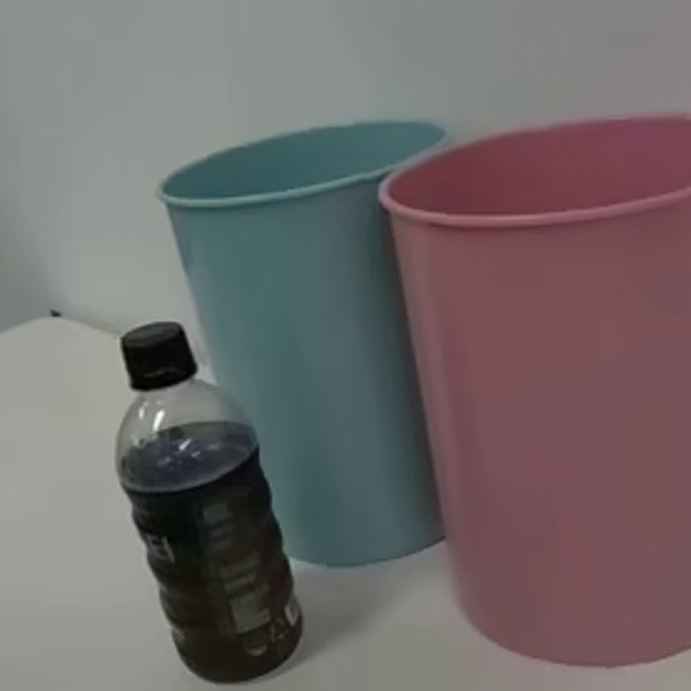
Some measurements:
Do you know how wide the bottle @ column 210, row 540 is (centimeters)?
Probably around 6.6 cm.
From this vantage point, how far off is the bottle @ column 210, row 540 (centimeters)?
It's 45.9 cm away.
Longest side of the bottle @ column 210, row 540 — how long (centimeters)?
Estimated 18.4 cm.
